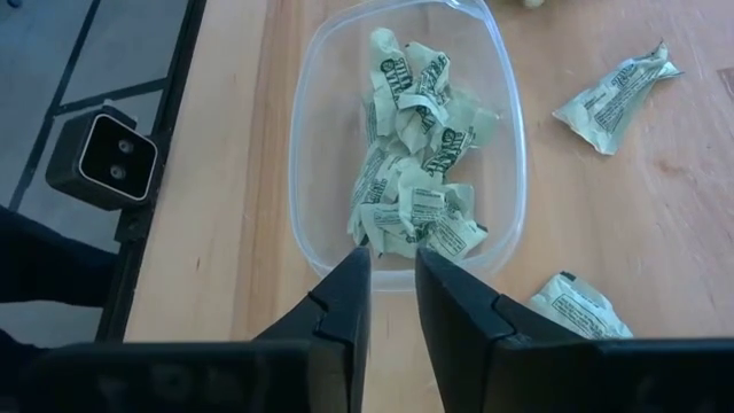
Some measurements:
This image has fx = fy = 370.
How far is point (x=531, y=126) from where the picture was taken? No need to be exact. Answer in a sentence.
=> The estimated depth of point (x=531, y=126) from the camera is 0.19 m.
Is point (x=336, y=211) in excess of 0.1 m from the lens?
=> yes
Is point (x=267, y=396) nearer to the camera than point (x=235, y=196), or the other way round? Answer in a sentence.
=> Of point (x=267, y=396) and point (x=235, y=196), the one nearer the lens is point (x=267, y=396).
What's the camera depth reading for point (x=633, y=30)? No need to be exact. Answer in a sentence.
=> Point (x=633, y=30) is at a depth of 0.20 m.
